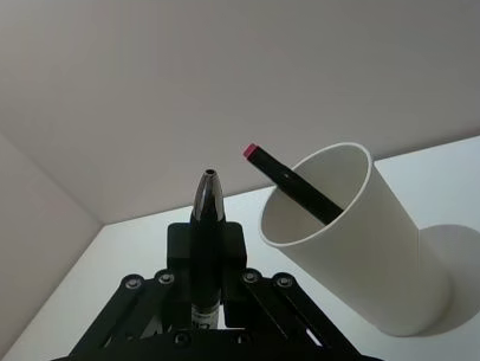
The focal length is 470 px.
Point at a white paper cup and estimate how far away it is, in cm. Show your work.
Pixel: (368, 256)
Edge pixels: (326, 287), (400, 205)
Size in pixels = √((400 - 326)² + (287 - 205)²) = 110 px
Real size ≈ 6.9 cm
Distance from the camera = focal length · real size / size in pixels = 470 · 6.9 / 110 = 29.5 cm
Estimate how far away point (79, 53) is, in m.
0.64
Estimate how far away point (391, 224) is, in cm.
27.9
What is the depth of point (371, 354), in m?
0.32
